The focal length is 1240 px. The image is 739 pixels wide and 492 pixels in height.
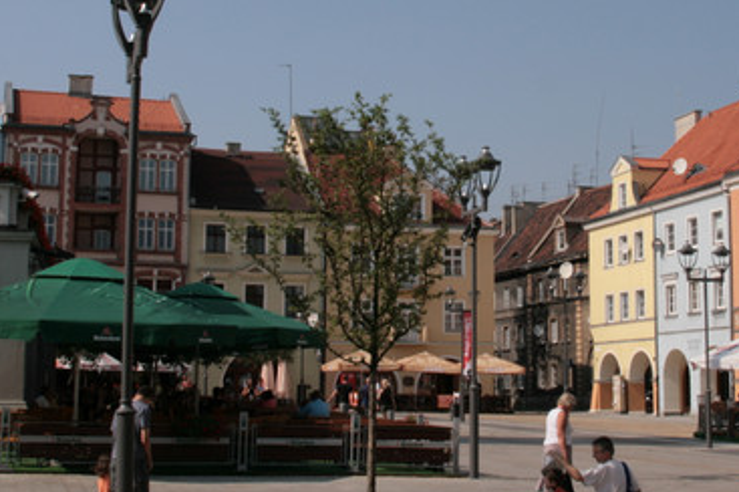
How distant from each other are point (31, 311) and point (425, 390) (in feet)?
164

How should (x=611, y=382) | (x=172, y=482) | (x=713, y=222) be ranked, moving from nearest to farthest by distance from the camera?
(x=172, y=482), (x=713, y=222), (x=611, y=382)

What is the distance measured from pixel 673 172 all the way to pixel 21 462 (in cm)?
4491

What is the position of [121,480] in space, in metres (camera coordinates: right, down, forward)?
(-2.17, 2.06, 11.24)

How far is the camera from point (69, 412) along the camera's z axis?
75.8 feet

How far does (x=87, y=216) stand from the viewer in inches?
2706

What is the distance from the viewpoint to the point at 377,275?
12350 mm

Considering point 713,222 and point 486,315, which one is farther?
point 486,315

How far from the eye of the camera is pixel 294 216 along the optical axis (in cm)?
1330

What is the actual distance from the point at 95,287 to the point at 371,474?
473 inches

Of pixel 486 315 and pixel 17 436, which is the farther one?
pixel 486 315

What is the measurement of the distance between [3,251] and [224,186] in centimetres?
4499

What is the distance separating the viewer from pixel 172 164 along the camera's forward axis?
68573 mm

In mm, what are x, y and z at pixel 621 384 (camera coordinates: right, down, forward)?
(13030, 7129, 64053)

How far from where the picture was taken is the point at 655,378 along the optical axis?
60605 mm

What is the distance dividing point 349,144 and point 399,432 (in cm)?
1239

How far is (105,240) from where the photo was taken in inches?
2716

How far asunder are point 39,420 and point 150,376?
6.39m

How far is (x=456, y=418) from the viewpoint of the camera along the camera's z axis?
2422 cm

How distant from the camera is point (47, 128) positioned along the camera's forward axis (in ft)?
224

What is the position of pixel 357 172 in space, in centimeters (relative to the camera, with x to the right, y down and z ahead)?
(-11, -72, 1221)

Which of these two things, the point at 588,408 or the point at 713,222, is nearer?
the point at 713,222

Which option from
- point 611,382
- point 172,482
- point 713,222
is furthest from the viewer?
point 611,382
